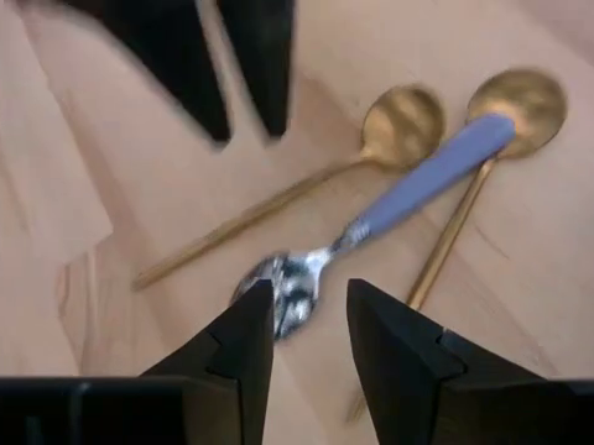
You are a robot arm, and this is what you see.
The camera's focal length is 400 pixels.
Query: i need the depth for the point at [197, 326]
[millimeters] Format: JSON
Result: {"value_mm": 195}
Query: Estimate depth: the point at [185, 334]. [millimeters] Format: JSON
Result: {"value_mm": 195}
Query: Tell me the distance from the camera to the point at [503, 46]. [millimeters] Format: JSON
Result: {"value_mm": 220}
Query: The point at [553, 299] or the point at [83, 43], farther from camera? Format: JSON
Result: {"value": "point at [83, 43]"}
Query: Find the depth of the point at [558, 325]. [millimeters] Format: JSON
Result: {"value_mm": 172}
